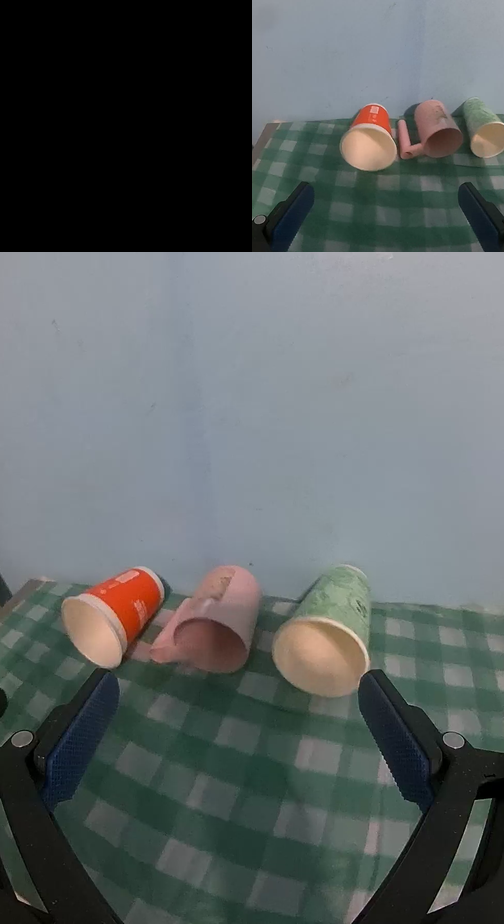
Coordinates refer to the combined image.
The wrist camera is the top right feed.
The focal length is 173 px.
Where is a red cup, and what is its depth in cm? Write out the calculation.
Pixel: (370, 129)
Edge pixels: (339, 146), (391, 133)
Apparent span = sqrt((391 - 339)**2 + (146 - 133)**2) = 54 px
Physical span ~ 8.1 cm
Depth = focal length * physical span / apparent span = 173 * 8.1 / 54 = 25.9 cm
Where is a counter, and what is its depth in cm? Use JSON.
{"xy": [386, 195], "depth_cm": 25.0}
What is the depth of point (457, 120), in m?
0.392
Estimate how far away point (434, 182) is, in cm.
26.9
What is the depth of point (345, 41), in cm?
27.4
